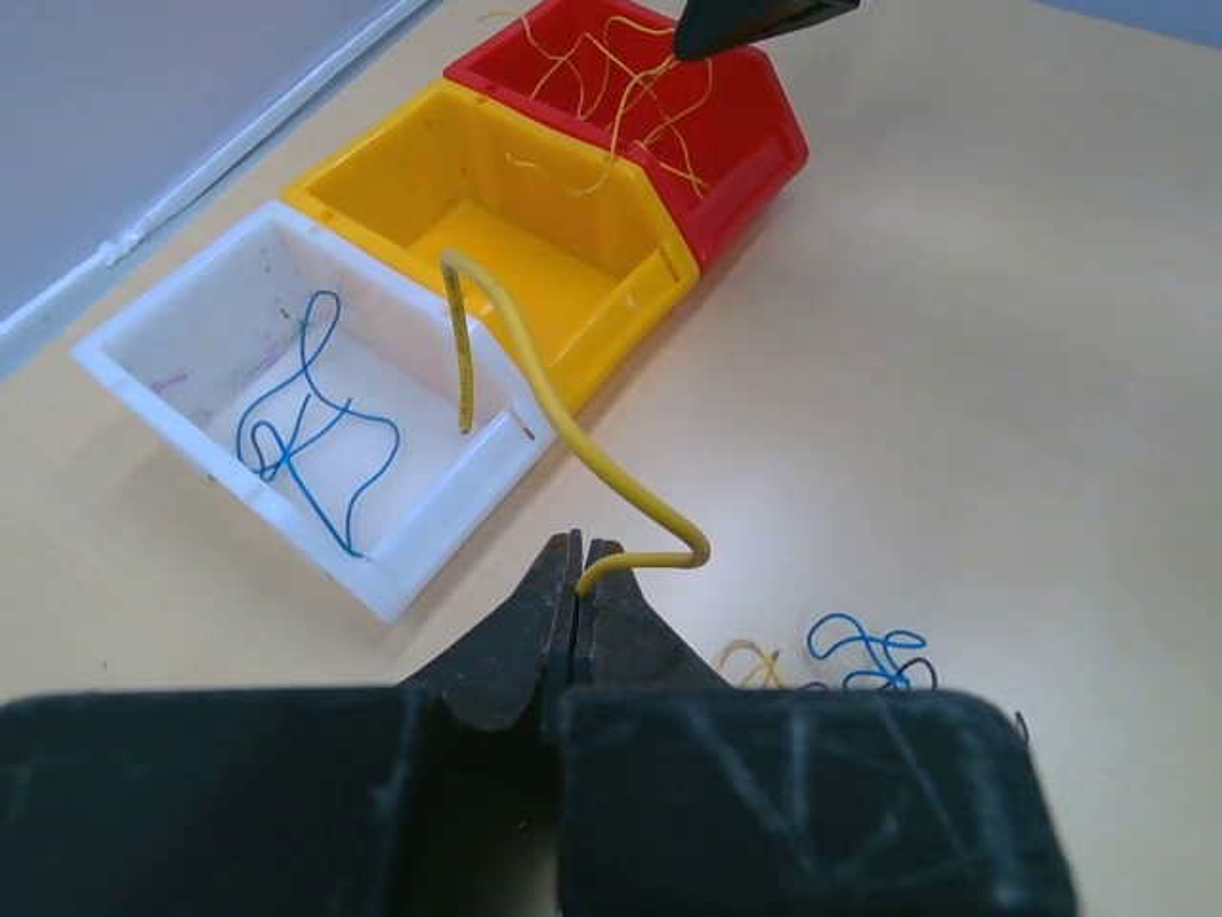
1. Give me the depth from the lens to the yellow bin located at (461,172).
17.5 in
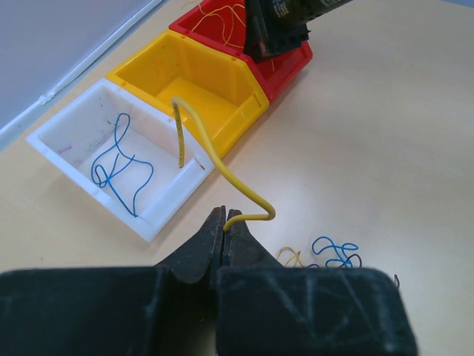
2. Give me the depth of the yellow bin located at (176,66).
17.4 in
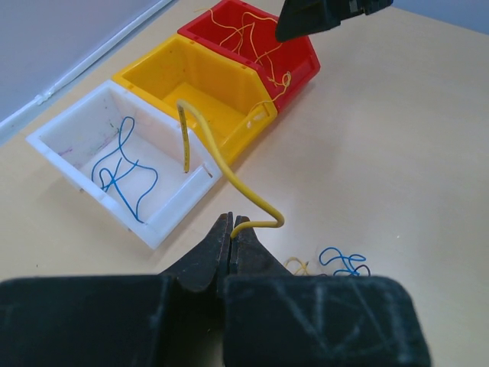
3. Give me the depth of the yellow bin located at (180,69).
17.4 in
